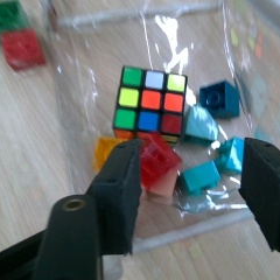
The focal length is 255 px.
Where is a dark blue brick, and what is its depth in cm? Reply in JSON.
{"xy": [219, 99], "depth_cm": 25.9}
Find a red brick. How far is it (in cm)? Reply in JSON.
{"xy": [159, 166], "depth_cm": 20.7}
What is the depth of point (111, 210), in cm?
7.0
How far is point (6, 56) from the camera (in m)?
0.24
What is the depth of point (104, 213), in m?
0.07
